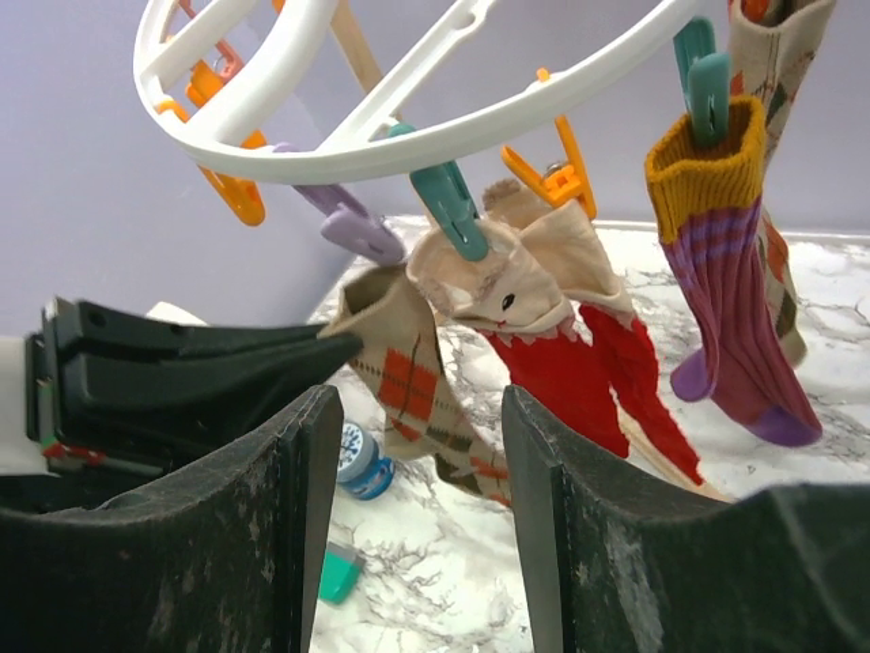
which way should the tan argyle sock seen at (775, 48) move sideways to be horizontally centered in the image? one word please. left
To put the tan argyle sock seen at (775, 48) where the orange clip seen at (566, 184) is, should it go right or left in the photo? left
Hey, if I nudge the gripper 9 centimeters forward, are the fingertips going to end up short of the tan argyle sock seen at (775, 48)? yes
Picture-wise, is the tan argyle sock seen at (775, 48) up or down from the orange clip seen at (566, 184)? up
